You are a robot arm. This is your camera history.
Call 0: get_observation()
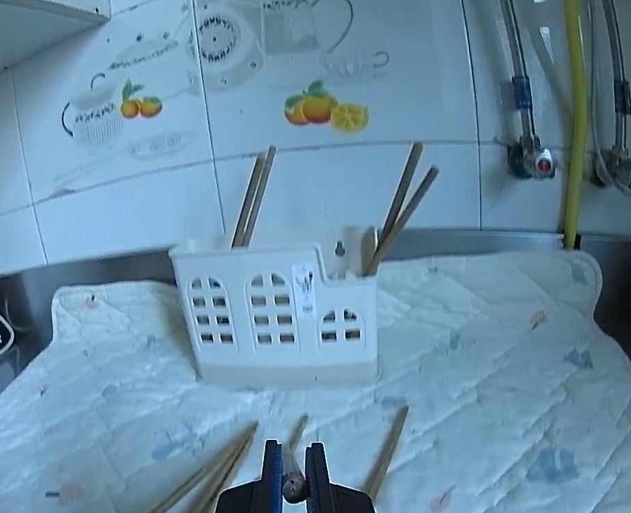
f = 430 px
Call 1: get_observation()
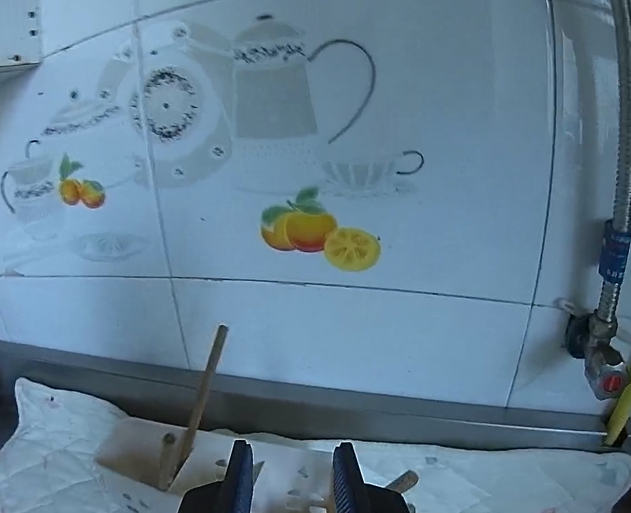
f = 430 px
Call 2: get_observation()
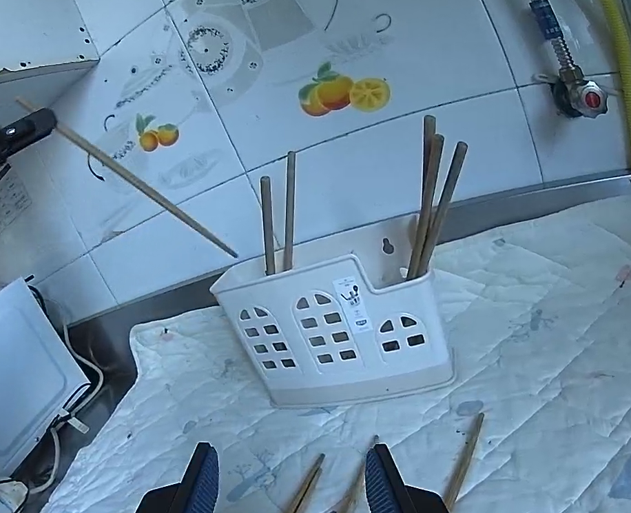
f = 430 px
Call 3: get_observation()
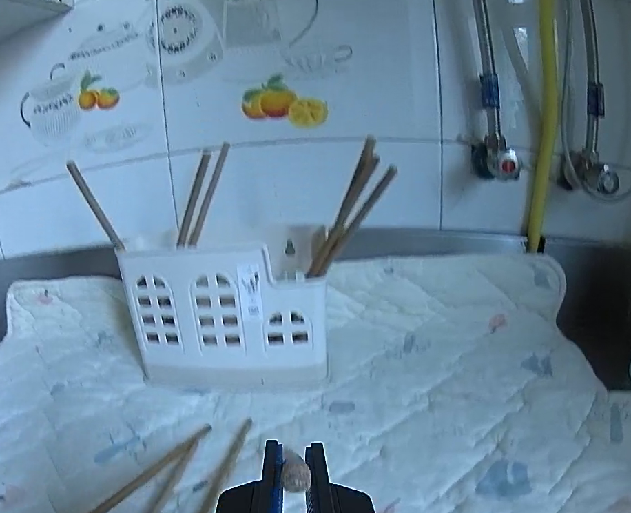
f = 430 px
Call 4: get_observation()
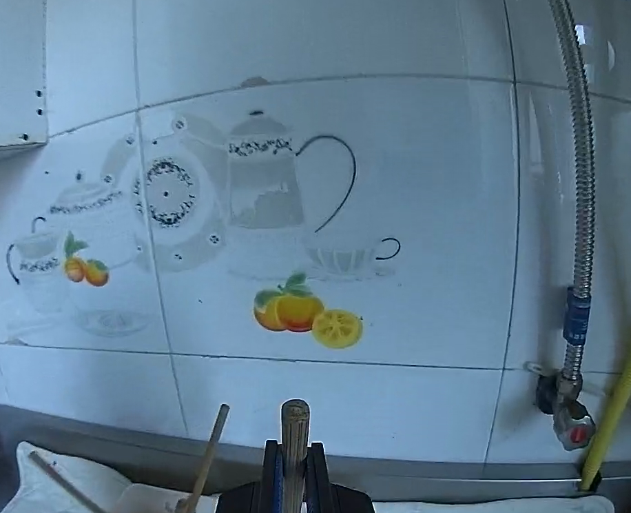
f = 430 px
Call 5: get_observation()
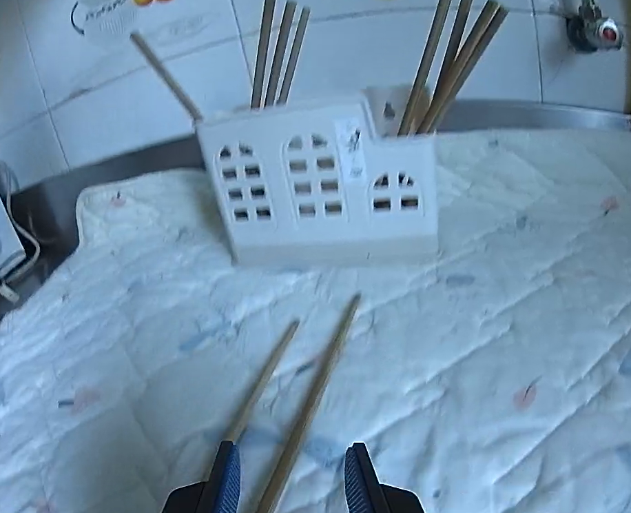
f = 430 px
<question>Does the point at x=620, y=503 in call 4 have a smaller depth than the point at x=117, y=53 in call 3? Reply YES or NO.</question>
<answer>YES</answer>
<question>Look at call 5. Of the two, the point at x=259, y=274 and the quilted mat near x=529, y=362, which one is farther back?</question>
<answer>point at x=259, y=274</answer>
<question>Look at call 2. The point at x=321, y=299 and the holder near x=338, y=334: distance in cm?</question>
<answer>3.6</answer>
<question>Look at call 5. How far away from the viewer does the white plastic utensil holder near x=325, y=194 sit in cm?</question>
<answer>34.2</answer>
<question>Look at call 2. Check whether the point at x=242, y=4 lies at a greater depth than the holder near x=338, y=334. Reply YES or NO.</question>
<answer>YES</answer>
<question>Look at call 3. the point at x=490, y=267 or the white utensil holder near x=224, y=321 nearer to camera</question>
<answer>white utensil holder near x=224, y=321</answer>
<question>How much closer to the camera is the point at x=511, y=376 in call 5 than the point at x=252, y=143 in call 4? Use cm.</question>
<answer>13.4</answer>
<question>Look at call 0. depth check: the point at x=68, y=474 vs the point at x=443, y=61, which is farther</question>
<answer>point at x=443, y=61</answer>
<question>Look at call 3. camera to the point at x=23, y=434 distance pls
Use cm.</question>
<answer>31.0</answer>
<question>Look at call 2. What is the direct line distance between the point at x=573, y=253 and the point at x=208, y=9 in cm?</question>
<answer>48.9</answer>
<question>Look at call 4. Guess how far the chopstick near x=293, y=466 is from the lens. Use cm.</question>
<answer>11.0</answer>
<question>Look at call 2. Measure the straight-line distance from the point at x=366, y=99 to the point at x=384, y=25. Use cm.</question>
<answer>8.8</answer>
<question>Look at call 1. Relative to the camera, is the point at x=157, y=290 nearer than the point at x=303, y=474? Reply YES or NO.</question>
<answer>NO</answer>
